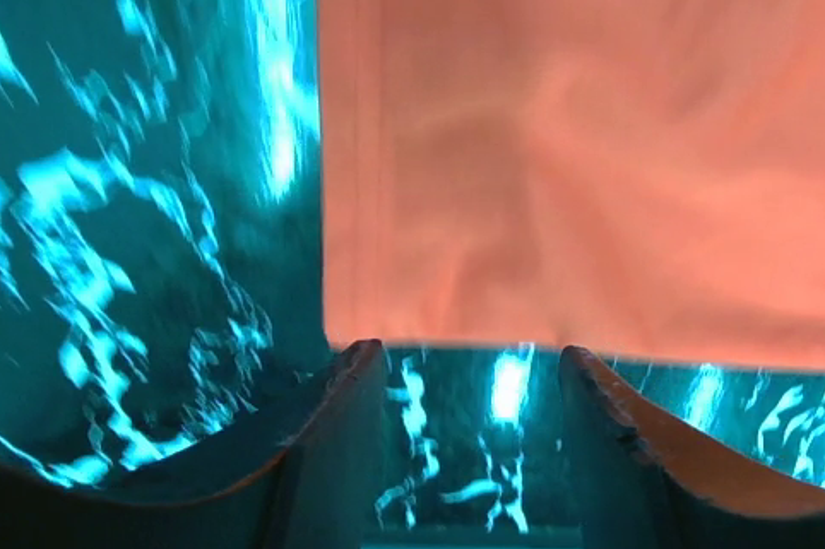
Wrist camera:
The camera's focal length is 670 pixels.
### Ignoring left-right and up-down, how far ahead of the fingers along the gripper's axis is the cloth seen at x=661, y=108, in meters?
0.071 meters in the pointing direction.

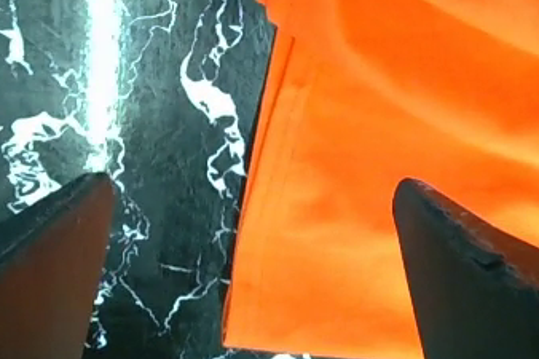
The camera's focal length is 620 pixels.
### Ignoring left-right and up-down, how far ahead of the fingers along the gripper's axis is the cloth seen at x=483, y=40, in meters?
0.110 meters in the pointing direction.

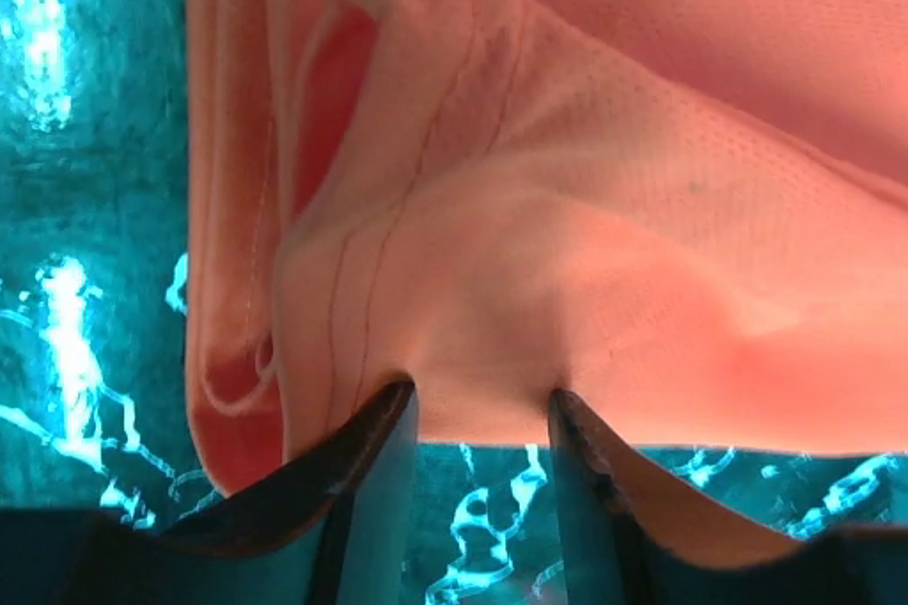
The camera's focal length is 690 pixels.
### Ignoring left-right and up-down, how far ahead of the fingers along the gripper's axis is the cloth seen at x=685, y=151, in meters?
0.009 meters in the pointing direction.

